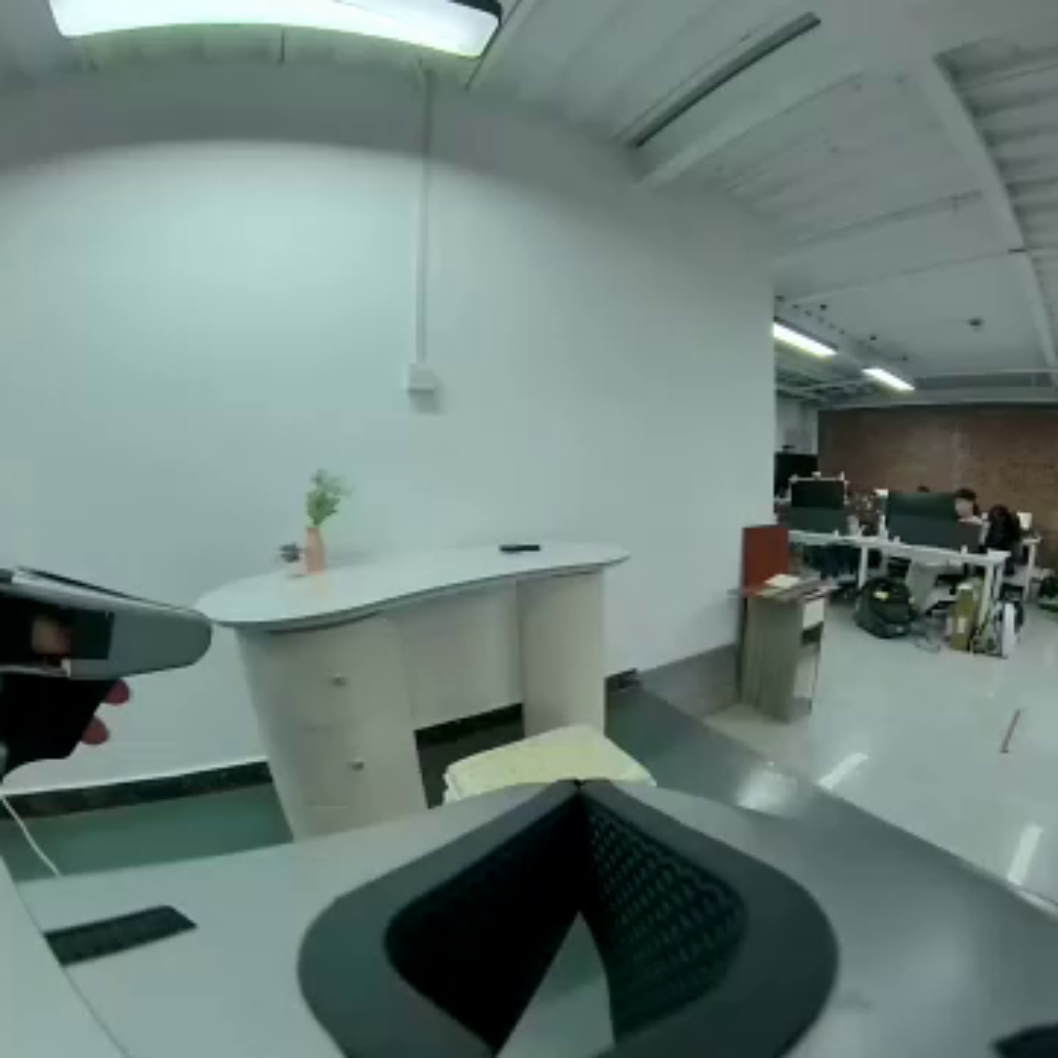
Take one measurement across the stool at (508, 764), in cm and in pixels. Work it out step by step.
Physical size ≈ 37.3 cm
Edge pixels: (446, 771), (624, 753)
Apparent size = sqrt((624 - 446)^2 + (771 - 753)^2) = 179 px
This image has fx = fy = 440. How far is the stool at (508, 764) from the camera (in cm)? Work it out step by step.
Distance = focal length * physical size / apparent size = 440 * 37.3 / 179 = 91.7 cm
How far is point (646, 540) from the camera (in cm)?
194.2
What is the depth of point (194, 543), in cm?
104.9
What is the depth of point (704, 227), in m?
1.843
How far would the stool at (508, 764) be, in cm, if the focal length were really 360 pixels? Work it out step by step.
Distance = focal length * physical size / apparent size = 360 * 37.3 / 179 = 75.0 cm
